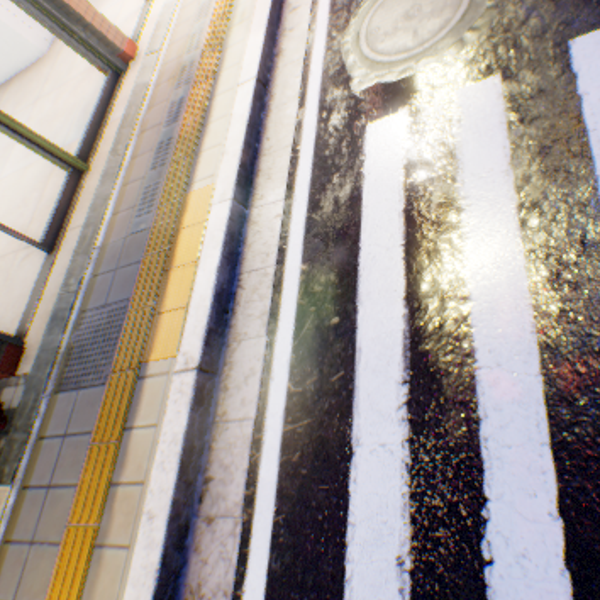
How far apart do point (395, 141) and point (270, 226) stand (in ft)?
3.85

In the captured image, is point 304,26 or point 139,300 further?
point 304,26

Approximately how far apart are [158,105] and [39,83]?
163 inches

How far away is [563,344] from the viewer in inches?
101

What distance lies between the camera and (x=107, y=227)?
212 inches

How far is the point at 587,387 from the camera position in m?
2.44

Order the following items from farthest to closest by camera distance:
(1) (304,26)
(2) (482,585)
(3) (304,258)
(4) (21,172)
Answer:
1. (4) (21,172)
2. (1) (304,26)
3. (3) (304,258)
4. (2) (482,585)

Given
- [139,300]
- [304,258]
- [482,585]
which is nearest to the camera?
[482,585]

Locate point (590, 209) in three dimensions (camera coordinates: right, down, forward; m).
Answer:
(1.55, -0.49, 2.71)

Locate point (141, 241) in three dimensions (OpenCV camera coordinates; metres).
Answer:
(-1.37, -0.55, 4.90)

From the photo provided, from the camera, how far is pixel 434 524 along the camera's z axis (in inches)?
105

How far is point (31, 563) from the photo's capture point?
13.3 feet

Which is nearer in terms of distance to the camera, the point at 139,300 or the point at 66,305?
the point at 139,300

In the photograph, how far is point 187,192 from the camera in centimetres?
478

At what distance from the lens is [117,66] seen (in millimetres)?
6720

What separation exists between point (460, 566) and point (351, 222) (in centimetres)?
213

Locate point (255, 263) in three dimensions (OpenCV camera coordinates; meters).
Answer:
(-0.32, -0.30, 4.17)

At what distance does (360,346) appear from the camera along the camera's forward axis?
10.9 ft

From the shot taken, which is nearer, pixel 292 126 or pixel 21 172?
pixel 292 126

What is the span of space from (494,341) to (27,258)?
520 centimetres

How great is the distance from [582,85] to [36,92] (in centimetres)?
839

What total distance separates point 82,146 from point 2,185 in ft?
7.02

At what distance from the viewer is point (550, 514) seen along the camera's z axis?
7.79ft
